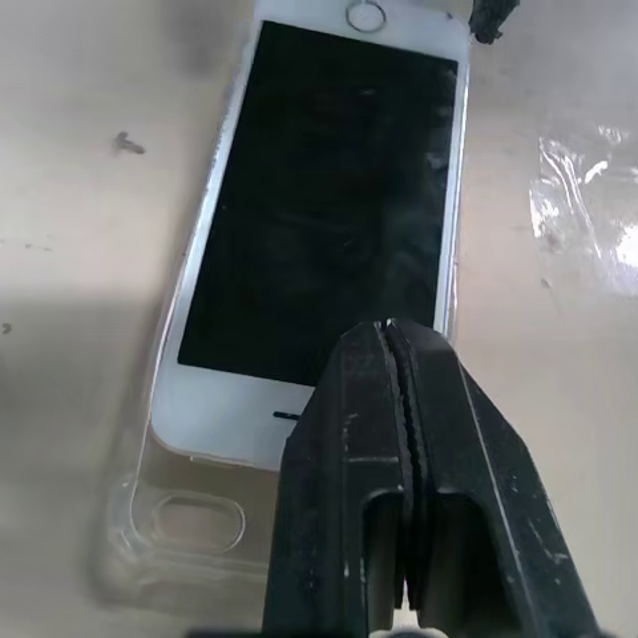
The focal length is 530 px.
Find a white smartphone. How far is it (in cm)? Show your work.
Pixel: (326, 231)
Opposite edges: (204, 201), (452, 271)
Span in pixels = √((452 − 204)² + (271 − 201)²) = 258 px
Actual span ≈ 5.7 cm
Distance = focal length × actual span ÷ span in pixels = 530 × 5.7 ÷ 258 = 11.7 cm
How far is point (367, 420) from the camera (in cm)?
6.6
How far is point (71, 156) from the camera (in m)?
0.121
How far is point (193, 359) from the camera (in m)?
0.102
